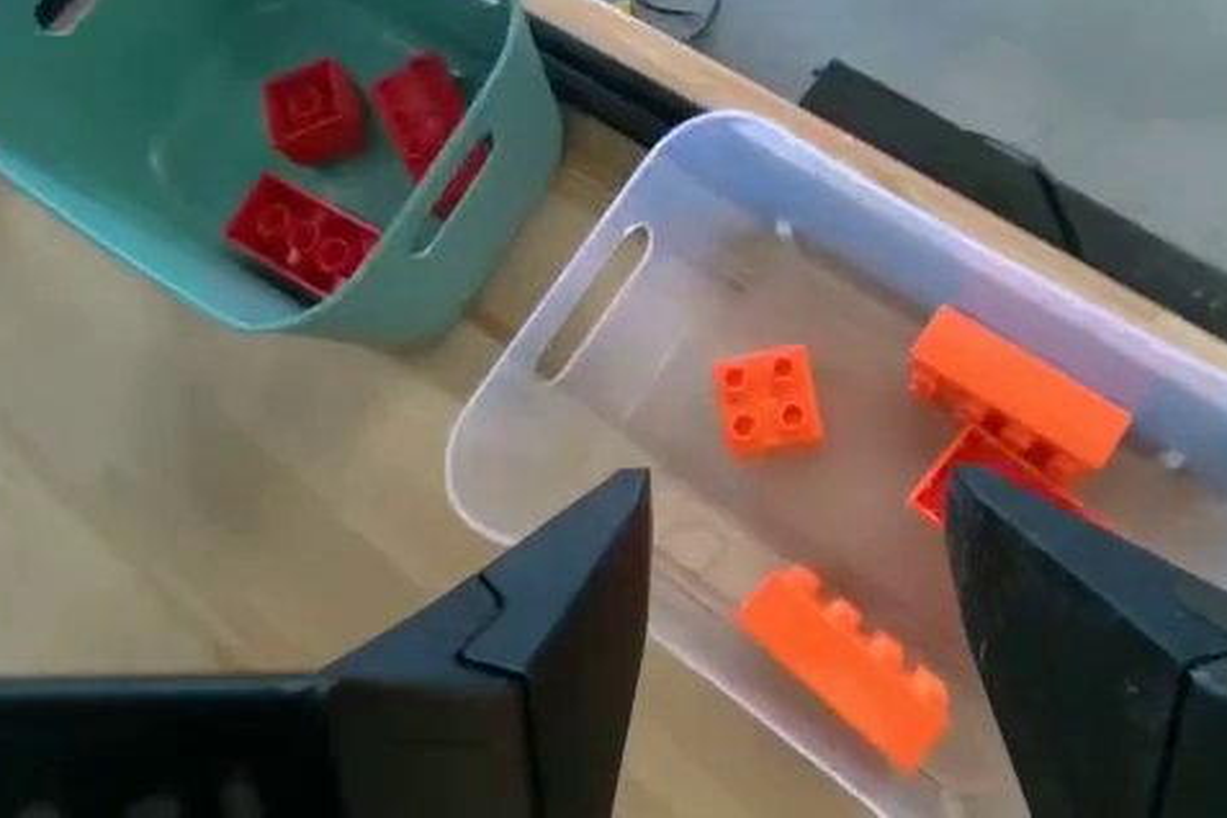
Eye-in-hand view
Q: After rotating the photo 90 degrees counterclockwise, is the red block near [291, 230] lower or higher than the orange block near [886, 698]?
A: lower
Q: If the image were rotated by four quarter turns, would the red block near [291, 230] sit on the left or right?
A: left
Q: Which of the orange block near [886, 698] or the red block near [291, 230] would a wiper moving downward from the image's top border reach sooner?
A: the red block
